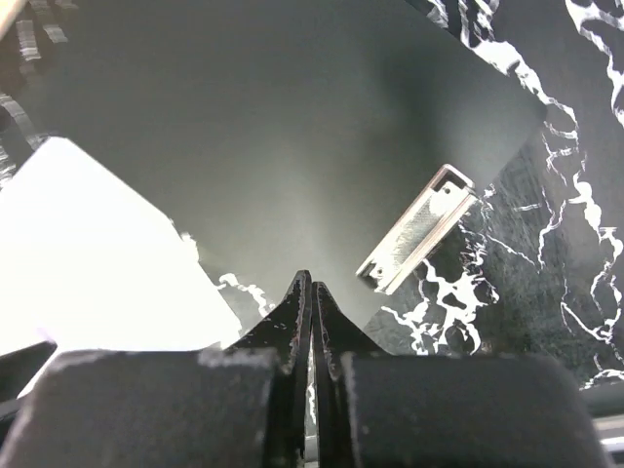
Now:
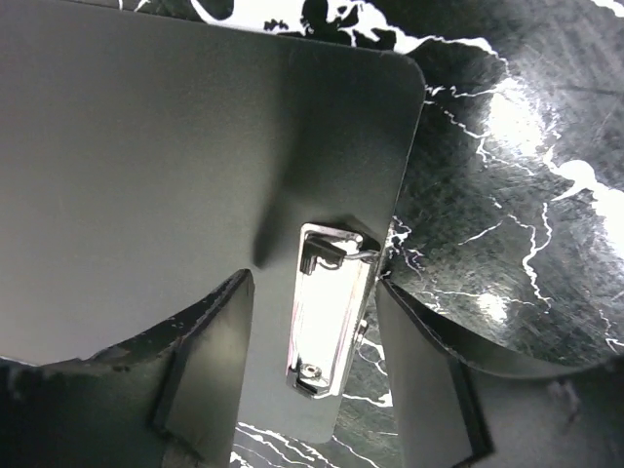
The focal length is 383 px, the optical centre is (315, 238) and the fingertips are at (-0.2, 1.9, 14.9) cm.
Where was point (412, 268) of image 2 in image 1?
[483, 216]
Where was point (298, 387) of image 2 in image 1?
[366, 280]
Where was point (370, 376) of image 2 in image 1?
[406, 293]
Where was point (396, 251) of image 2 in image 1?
[481, 201]
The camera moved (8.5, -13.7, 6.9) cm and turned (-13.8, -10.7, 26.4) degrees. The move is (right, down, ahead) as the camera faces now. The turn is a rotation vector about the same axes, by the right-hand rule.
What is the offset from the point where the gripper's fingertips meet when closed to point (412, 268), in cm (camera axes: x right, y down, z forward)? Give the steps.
In image 1: (483, 216)
Lens distortion: small
With the camera's turn undone = (483, 216) rotated by (13.8, 10.7, -26.4) degrees = (534, 9)
Parallax in y = 9 - 268 = -259 px
Pixels from centre = 9 - 238 = -229 px
Depth = (focal length * move down - pixels from centre * move ahead) / parallax = (383 * (-13.7) - (-229) * 6.9) / (-259) = (-5247.1 - (-1580.1)) / (-259) = -3667 / (-259) = 14.2 cm
Right of the camera = (x - centre x) * depth / focal length = (412 - 315) * 14.2 / 383 = 3.6 cm
Down from the camera = (y - centre y) * depth / focal length = (268 - 238) * 14.2 / 383 = 1.1 cm
Offset = (right, down, depth) - fingertips = (3.6, 1.1, 14.2) - (-0.2, 1.9, 14.9) = (3.8, -0.8, -0.7) cm
Between the fingers? maybe
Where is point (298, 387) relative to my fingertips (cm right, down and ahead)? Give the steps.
In image 1: (366, 280)
Lens distortion: small
With the camera's turn undone = (366, 280) rotated by (13.8, 10.7, -26.4) degrees = (433, 144)
Parallax in y = 144 - 387 = -243 px
Pixels from centre = 144 - 238 = -94 px
Depth = (focal length * move down - pixels from centre * move ahead) / parallax = (383 * (-13.7) - (-94) * 6.9) / (-243) = (-5247.1 - (-648.6)) / (-243) = -4598.5 / (-243) = 18.9 cm
Right of the camera = (x - centre x) * depth / focal length = (298 - 315) * 18.9 / 383 = -0.8 cm
Down from the camera = (y - centre y) * depth / focal length = (387 - 238) * 18.9 / 383 = 7.4 cm
Offset = (right, down, depth) - fingertips = (-0.8, 7.4, 18.9) - (-0.2, 1.9, 14.9) = (-0.6, 5.5, 4.0) cm
Between the fingers? no
